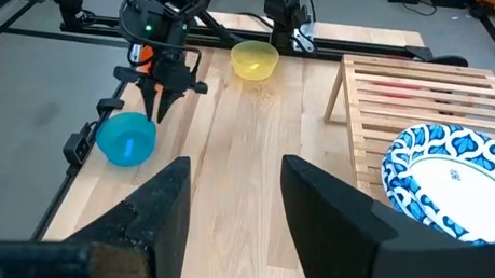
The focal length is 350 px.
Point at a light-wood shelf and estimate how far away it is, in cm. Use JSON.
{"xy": [425, 91], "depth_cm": 56.9}
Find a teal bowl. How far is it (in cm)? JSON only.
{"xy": [124, 139], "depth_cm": 70.3}
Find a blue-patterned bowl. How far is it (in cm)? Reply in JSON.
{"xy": [458, 178], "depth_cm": 42.9}
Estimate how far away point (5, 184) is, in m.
1.582
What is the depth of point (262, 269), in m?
0.530
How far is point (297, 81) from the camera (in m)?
0.836
